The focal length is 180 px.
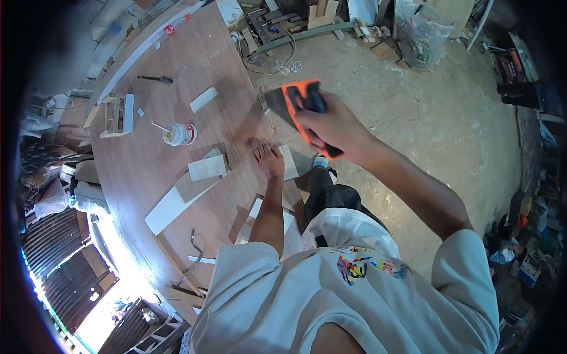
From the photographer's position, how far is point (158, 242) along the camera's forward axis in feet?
2.429

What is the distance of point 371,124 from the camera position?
1.305 m

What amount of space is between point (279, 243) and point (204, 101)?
0.559 m

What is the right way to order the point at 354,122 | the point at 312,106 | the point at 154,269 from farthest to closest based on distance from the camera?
the point at 154,269 > the point at 312,106 > the point at 354,122

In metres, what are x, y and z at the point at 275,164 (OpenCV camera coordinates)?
(-0.057, -0.058, 0.576)

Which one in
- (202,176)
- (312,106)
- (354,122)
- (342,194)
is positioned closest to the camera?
(354,122)

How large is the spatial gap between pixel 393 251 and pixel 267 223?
37.9 cm

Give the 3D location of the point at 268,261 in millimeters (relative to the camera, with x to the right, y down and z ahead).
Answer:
(-44, 138, 296)

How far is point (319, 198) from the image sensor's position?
0.554m

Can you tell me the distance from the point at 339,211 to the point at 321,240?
111 millimetres

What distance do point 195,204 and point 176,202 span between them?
0.096m

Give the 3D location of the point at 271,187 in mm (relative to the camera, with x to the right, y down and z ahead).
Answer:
(-65, 13, 538)

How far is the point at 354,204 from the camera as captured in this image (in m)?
0.533

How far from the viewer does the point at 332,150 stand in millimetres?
246

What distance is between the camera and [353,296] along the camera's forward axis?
7.57 inches

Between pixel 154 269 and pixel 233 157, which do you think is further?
pixel 154 269

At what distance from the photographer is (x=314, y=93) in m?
0.226

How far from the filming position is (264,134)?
2.007ft

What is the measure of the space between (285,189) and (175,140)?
0.432 metres

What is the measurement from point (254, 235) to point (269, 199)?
0.447 feet

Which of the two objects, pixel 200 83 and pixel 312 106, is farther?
pixel 200 83

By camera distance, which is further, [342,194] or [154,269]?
[154,269]

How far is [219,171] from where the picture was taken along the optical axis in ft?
1.990
